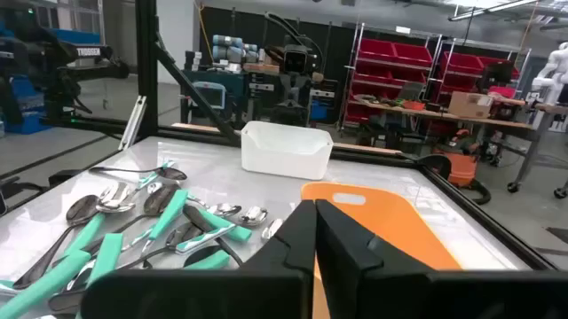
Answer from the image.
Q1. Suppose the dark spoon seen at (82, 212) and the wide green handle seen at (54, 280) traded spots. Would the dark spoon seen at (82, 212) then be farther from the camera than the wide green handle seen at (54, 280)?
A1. No.

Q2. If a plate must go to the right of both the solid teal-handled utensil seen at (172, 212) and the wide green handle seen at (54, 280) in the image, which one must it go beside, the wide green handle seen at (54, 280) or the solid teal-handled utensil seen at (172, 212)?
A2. The solid teal-handled utensil.

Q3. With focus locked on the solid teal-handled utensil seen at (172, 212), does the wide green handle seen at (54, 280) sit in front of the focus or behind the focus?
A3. In front of the focus.

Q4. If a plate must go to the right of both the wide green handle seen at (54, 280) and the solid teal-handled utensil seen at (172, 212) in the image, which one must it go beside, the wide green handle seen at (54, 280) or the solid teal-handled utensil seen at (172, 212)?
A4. The solid teal-handled utensil.

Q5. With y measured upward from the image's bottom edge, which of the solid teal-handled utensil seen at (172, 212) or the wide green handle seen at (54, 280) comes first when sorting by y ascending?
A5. The wide green handle.

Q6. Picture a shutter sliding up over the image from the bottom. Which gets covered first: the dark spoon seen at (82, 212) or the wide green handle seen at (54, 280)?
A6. The wide green handle.

